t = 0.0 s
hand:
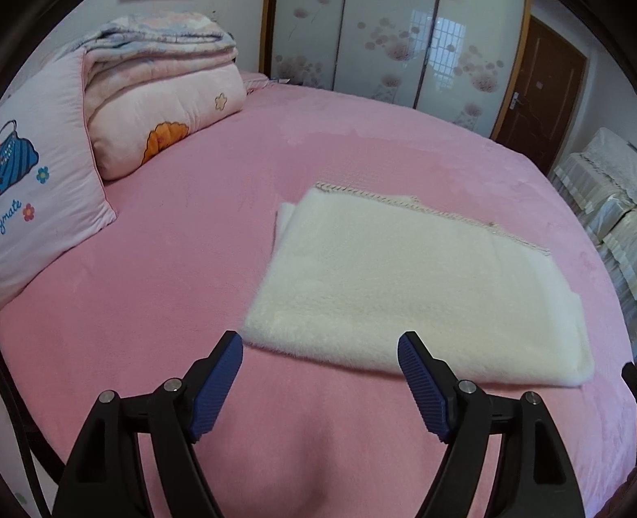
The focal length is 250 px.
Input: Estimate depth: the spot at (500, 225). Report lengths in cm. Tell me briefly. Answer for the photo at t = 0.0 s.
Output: Maybe 44.3 centimeters.
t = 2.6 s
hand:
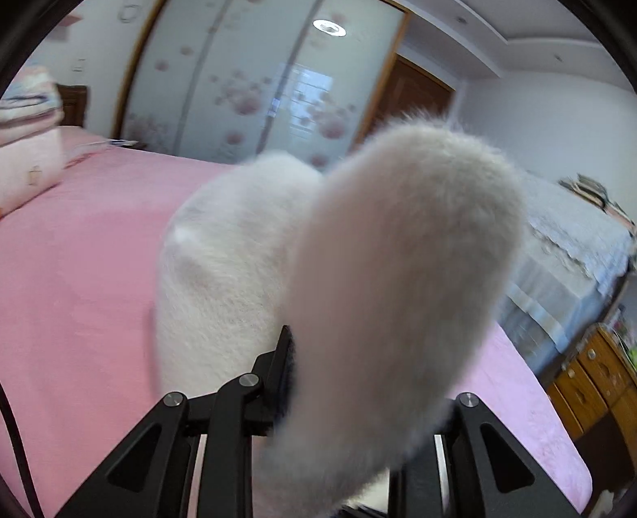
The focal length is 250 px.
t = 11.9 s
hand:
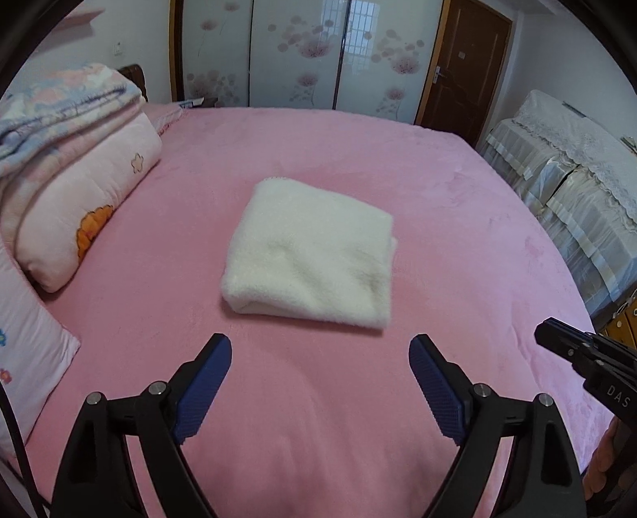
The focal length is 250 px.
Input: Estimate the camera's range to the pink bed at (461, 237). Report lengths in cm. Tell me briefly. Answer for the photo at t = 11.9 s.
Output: The depth is 57.0 centimeters.
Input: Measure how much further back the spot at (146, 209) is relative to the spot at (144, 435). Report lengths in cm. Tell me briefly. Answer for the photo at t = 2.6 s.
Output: The spot at (146, 209) is 46.4 centimeters farther back.
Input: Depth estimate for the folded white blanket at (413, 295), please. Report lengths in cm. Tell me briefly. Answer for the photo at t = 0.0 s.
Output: The folded white blanket at (413, 295) sits about 27.4 centimeters away.
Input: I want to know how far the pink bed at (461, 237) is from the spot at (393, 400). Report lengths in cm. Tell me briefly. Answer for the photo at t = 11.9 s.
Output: 45.0 centimeters
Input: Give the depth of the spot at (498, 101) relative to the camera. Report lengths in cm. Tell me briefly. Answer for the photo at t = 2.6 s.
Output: It's roughly 167.3 centimeters from the lens.
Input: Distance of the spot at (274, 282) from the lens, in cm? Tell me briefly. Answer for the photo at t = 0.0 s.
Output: About 26.1 centimeters from the camera.
